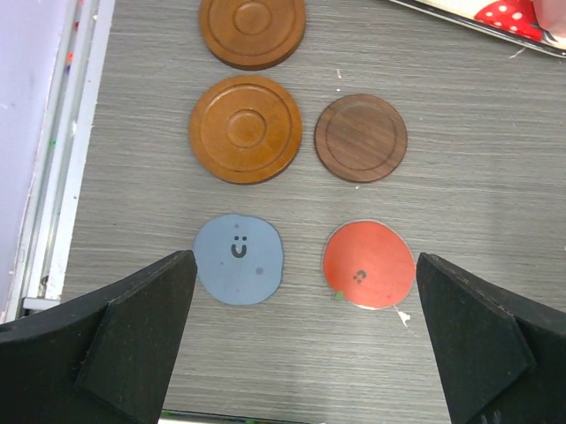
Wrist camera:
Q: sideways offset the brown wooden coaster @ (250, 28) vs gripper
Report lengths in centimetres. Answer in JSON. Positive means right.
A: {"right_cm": -5.8}
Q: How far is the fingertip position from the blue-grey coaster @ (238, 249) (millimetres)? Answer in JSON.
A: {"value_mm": 220}
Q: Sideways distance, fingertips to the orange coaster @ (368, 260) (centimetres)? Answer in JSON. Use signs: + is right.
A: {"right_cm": 5.6}
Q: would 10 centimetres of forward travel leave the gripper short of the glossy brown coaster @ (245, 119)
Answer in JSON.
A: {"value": true}
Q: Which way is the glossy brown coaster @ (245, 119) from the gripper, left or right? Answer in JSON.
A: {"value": "left"}
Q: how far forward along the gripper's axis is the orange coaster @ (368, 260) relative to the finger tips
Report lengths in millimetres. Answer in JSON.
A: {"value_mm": 113}
